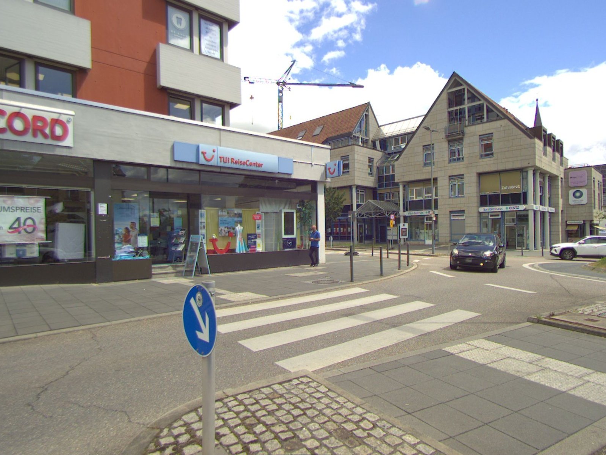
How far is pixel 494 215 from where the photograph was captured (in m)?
34.9

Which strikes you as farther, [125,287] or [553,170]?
[553,170]

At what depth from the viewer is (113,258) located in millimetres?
11194

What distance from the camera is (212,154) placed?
12864 mm

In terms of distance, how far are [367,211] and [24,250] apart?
1475 inches

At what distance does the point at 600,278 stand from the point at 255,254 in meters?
12.0

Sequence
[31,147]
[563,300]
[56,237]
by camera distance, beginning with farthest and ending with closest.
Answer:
[56,237] → [31,147] → [563,300]

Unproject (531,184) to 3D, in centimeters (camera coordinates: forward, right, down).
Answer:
(3441, 2104, -385)

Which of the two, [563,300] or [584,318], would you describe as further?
[563,300]

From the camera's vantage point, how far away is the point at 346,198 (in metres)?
43.9

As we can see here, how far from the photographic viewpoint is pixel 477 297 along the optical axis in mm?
8173

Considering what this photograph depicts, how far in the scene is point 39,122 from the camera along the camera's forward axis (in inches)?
385

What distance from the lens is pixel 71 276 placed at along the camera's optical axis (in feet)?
34.2

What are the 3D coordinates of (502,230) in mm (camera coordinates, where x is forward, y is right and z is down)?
(35130, 18743, 269)

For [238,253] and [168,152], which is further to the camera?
[238,253]

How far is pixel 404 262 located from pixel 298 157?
20.6ft

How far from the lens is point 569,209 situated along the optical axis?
1597 inches

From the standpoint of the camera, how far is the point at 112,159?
1094 cm

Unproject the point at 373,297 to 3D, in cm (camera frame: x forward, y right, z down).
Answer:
(829, 156, 150)

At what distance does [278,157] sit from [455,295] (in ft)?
28.8

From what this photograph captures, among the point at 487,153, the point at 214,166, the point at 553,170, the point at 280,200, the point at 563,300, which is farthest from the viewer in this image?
the point at 553,170

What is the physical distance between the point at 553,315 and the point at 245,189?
10622 millimetres

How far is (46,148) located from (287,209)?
337 inches
